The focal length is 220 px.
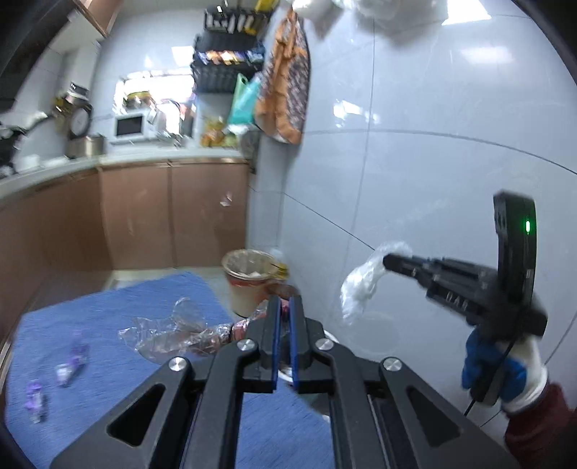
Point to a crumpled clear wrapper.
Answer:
(173,332)

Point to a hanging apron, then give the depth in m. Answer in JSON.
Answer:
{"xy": [285, 90], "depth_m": 0.815}

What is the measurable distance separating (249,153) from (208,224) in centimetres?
47.4

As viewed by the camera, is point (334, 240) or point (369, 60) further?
point (334, 240)

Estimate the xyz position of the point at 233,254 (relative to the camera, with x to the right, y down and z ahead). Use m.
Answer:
(-0.267, 0.063, 1.122)

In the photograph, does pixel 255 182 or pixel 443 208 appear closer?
pixel 443 208

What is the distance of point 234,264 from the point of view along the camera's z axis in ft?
3.632

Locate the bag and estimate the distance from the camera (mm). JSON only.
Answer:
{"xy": [361, 285], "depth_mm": 192}

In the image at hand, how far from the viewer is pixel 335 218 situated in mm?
694

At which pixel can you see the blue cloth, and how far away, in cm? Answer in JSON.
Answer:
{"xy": [108, 318], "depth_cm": 35.4}

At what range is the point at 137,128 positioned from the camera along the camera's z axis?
122.9 cm

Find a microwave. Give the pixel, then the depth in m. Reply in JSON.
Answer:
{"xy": [130, 125], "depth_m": 1.199}

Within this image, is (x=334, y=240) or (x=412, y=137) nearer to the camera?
(x=412, y=137)

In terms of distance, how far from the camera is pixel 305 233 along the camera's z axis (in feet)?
3.001

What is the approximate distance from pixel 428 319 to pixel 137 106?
207.2cm

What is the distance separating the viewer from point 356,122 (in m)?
0.545

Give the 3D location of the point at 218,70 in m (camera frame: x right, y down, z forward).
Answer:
(-0.382, -0.974, 0.933)

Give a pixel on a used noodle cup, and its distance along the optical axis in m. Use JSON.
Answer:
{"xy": [249, 278], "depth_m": 0.958}

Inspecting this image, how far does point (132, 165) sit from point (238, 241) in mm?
797

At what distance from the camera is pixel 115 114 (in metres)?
1.116

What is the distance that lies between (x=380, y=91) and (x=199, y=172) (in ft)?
3.199

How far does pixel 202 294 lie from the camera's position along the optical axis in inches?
19.76

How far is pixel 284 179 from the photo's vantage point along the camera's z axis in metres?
1.094
